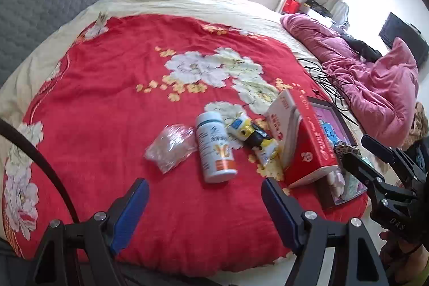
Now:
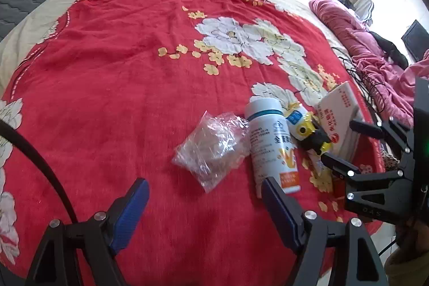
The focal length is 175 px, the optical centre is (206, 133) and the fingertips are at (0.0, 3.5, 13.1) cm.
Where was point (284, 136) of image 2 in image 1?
[219, 136]
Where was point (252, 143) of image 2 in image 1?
[198, 143]
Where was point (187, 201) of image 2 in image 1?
[154, 182]
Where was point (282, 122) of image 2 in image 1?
[218, 127]
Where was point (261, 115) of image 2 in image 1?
[204, 124]
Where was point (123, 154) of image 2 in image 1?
[114, 155]
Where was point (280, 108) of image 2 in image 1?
[220, 118]
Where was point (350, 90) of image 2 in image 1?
[288, 94]
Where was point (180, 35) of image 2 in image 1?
[152, 73]
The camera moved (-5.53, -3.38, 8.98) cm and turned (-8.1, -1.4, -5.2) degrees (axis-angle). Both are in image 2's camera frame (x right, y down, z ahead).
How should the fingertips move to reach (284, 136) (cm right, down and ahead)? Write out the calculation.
Match in image 1: (219, 136)
Lens distortion: too large to triangulate
Depth by eye ≈ 17.1 cm
Right of the camera ≈ 8.2 cm
Down from the camera ≈ 0.4 cm
From the fingertips = (right, down, depth) − fingertips = (8.2, 0.4, 17.1) − (0.0, 3.5, 13.1) = (8.2, -3.1, 4.0) cm
Between the fingers? no
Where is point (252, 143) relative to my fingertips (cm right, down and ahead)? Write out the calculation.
Match in image 1: (198, 143)
Lens distortion: small
Without the rotation = (198, 143) rotated by (8.1, 1.4, 5.2) degrees = (203, 118)
Disparity in x = 203 − 252 = -49 px
Pixels from centre = 203 − 206 = -3 px
Depth = (focal length × move right − pixels from centre × move ahead) ÷ disparity = (175 × (-5.53) − (-3) × 8.98) ÷ (-49) = (-967.75 − (-26.94)) ÷ (-49) = -940.81 ÷ (-49) = 19.2 cm
Right of the camera ≈ 5.2 cm
Down from the camera ≈ 1.2 cm
From the fingertips = (right, down, depth) − fingertips = (5.2, 1.2, 19.2) − (0.0, 3.5, 13.1) = (5.2, -2.3, 6.1) cm
Between the fingers? no
